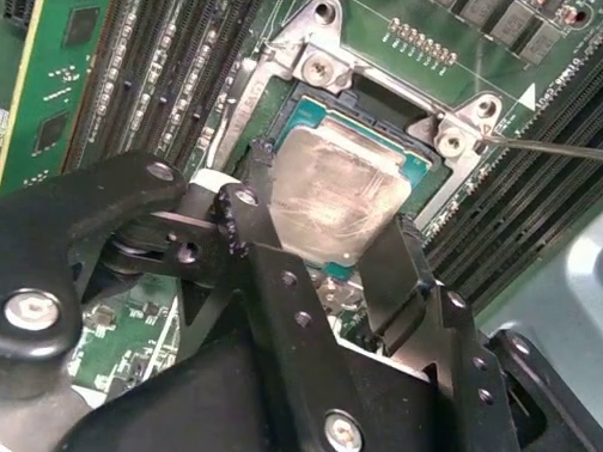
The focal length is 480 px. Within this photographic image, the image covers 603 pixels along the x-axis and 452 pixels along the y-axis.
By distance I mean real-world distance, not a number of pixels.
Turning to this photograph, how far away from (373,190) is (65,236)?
0.09m

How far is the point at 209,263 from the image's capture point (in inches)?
4.19

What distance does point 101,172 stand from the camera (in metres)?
0.09

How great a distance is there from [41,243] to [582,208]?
16.6 cm

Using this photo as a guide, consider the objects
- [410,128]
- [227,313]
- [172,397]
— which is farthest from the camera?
[410,128]

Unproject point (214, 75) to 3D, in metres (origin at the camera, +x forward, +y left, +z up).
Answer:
(0.133, 0.024, 0.042)

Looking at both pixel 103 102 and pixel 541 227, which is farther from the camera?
pixel 541 227

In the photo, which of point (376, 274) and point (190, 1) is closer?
point (190, 1)

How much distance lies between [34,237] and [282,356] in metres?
0.04

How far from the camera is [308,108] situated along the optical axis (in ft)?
0.45

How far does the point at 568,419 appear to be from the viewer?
0.09 meters

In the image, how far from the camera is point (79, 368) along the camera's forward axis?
0.21m

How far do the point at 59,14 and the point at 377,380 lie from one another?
0.10 metres

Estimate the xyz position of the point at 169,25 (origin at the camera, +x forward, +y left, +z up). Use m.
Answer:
(0.125, 0.035, 0.053)

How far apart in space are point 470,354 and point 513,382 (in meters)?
0.02

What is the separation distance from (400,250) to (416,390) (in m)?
0.06

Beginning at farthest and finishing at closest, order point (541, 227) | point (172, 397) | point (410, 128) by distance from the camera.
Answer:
point (541, 227) > point (410, 128) > point (172, 397)

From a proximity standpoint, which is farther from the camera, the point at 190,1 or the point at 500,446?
the point at 190,1

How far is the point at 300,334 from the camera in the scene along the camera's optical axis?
0.07m

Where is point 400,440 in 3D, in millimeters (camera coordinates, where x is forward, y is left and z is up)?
(74, -16, -34)

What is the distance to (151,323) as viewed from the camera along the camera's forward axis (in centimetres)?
19.1

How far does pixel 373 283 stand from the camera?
0.14 m

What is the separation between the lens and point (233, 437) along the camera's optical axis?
2.41 inches
